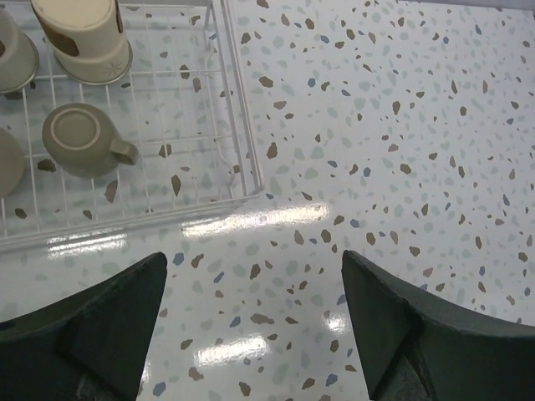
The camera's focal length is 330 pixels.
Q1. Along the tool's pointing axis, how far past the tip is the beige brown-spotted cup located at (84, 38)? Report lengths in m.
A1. approx. 0.218 meters

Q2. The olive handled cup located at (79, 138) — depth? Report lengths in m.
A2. approx. 0.289 meters

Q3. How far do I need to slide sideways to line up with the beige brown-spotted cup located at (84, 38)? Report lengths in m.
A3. left by 0.156 meters

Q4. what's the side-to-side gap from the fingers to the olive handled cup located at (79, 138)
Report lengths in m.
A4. left by 0.164 meters

